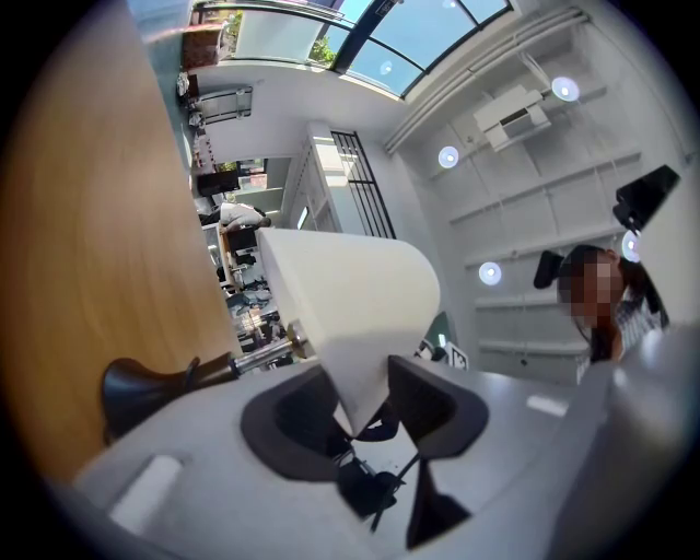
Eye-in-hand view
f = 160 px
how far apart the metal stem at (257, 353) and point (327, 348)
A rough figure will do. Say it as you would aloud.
Nine centimetres.
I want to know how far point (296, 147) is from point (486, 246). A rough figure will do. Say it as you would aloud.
Five hundred ten centimetres.
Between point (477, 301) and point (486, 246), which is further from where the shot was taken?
Point (477, 301).
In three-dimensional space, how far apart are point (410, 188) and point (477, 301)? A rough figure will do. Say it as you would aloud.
Three hundred fifty-one centimetres.
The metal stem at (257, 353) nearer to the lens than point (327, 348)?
No.
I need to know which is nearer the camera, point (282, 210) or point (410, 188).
Point (410, 188).
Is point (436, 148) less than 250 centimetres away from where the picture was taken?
No.
